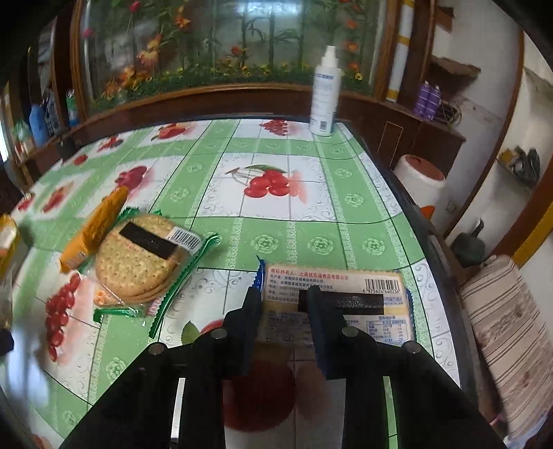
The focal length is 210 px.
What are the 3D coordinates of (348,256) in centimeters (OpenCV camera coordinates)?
(5.7, 1.6, 17.6)

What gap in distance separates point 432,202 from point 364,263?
0.95m

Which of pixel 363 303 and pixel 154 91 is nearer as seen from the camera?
pixel 363 303

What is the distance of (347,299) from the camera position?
5.73 inches

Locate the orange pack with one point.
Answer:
(96, 224)

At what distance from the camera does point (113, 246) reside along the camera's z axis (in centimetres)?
12.1

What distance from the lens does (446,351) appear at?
0.337 feet

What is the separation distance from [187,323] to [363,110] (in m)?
1.19

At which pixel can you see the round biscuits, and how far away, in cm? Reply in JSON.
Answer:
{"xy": [138, 255], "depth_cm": 12.1}

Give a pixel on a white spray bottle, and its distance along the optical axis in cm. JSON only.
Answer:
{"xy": [325, 93], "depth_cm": 28.8}

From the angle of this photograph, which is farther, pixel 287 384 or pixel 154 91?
pixel 154 91

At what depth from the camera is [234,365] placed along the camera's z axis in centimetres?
6.5

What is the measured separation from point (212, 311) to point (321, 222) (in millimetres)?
126

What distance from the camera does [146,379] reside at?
4.8 cm

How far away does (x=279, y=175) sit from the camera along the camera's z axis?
25.0cm

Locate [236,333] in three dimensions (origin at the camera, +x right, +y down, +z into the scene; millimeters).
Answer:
(-18, 39, 79)

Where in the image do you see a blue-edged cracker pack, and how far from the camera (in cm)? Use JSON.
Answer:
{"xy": [349, 293], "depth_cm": 14.9}

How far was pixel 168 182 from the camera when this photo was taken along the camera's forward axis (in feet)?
0.77

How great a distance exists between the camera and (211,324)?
0.13 m

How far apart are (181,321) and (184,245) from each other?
53 mm

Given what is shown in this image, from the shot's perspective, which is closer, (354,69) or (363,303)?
(363,303)
